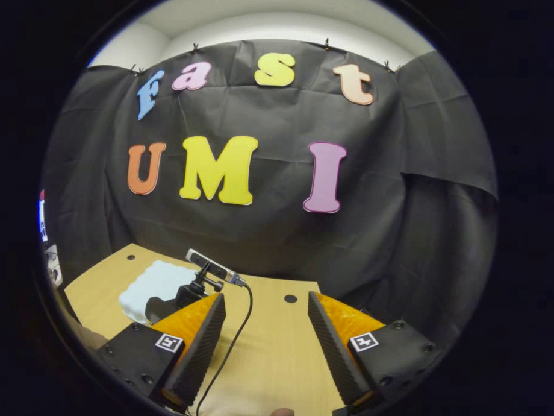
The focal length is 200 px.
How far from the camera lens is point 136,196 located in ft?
2.733

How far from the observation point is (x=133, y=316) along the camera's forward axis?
1.241ft

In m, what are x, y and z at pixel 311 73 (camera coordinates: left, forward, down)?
(-0.175, 0.671, -0.735)

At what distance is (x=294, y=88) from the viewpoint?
694mm

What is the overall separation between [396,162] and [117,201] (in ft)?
5.132

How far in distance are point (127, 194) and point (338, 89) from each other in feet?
4.218

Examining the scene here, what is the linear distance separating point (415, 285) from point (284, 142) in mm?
912

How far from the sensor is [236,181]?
0.760 m

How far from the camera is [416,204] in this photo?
689mm

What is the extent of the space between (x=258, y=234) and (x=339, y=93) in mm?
825

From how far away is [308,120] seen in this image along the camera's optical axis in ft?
2.325

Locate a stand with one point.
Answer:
(191,293)

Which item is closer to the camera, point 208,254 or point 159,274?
point 159,274

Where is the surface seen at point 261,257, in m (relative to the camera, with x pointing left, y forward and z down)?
(0.071, 0.822, 0.255)

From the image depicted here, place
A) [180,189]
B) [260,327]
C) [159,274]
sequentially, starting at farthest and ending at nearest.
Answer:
[180,189] > [159,274] > [260,327]

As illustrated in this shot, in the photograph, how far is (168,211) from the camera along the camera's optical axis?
82.6cm

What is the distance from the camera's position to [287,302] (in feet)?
2.168

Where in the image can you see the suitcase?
(153, 283)

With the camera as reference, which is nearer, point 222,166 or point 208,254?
point 222,166
